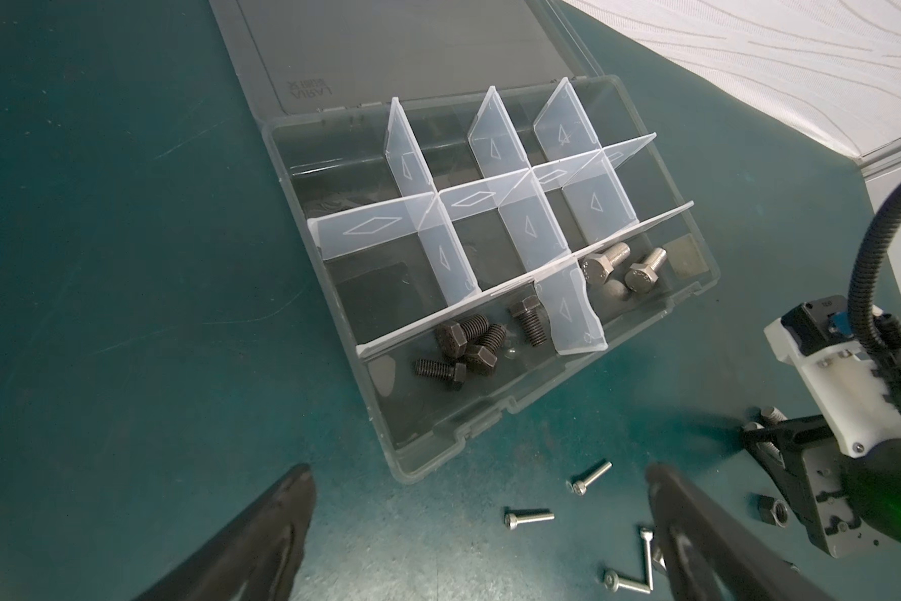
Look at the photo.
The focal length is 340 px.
Would a sideways shift to the camera's left take the gripper away from or toward the thin silver screw at 615,583? away from
Which vertical line of a 3x3 composition grid lies farther from the thin silver screw at 615,583: right or left? left
